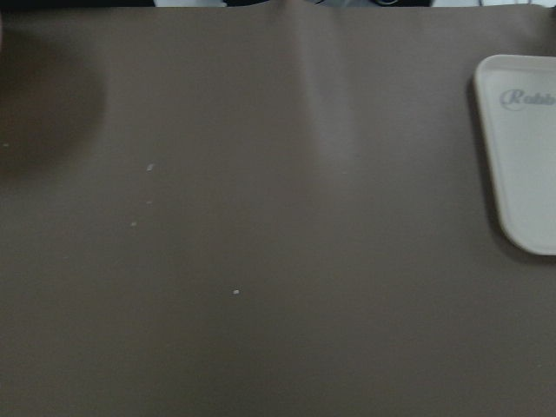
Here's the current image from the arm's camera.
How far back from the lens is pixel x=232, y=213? 39.0 cm or so.
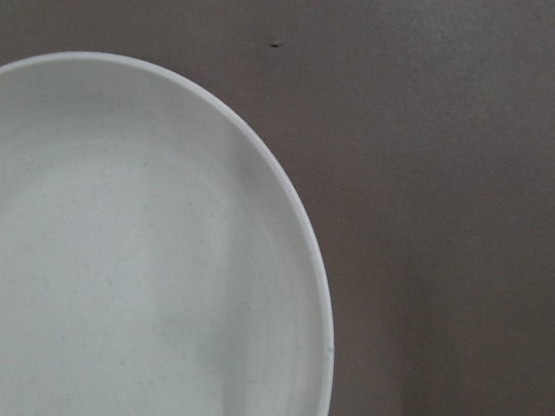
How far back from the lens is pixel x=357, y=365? 16.4 cm or so.
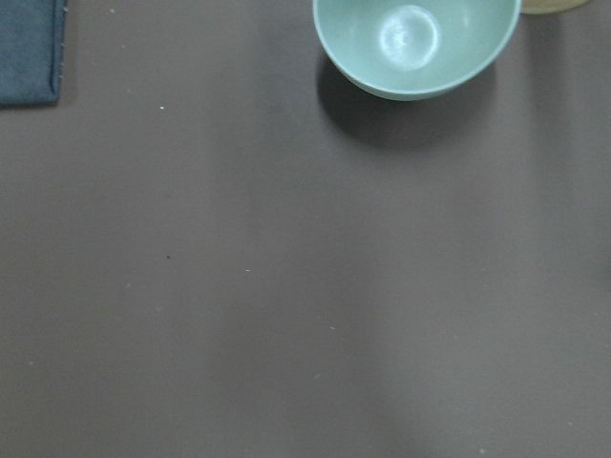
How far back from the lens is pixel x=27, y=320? 37.3 cm or so.
